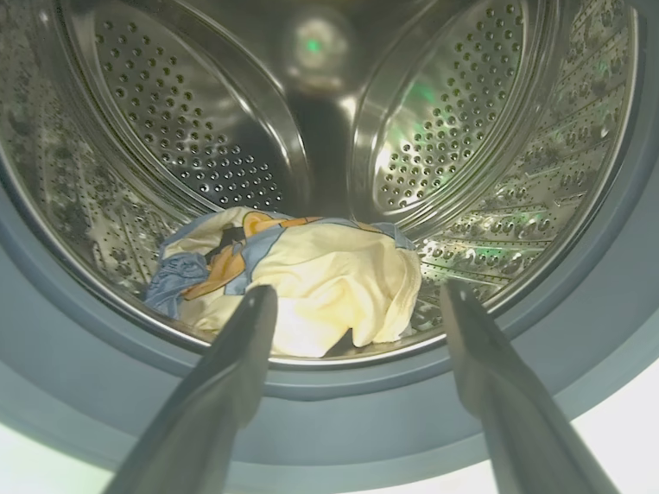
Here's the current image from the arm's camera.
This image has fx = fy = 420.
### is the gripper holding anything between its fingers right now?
no, the gripper's fingers are open and empty.

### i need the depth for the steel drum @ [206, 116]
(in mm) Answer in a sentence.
It's roughly 487 mm from the lens.

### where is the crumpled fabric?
in the bottom of the metal drum

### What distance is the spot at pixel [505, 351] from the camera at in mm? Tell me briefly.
78 mm or so.

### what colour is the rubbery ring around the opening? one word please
grey

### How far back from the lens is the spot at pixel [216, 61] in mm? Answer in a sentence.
Its depth is about 454 mm.

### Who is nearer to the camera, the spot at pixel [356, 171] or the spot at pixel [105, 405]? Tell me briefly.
Looks like the spot at pixel [105, 405].

